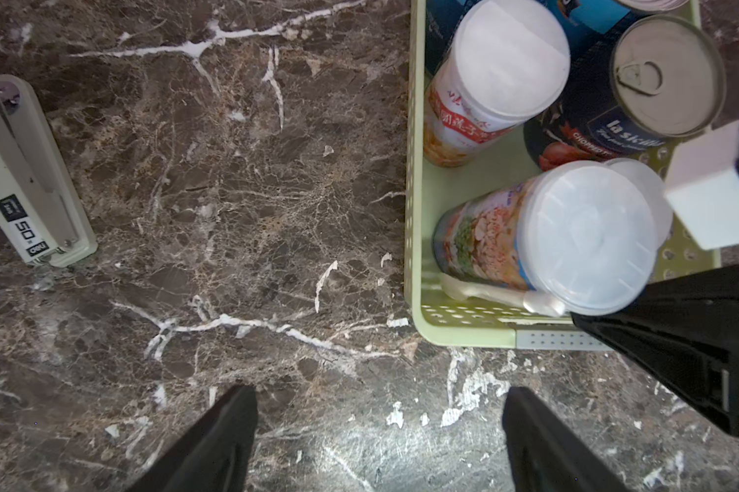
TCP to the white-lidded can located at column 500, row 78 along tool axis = 13.1 centimetres
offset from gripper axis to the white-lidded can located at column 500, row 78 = right 6.6 centimetres; up 7.0 centimetres
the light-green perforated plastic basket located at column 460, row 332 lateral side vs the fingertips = right
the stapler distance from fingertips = 28.0 centimetres
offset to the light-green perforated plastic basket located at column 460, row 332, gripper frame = right 4.9 centimetres; down 6.0 centimetres; forward 8.6 centimetres
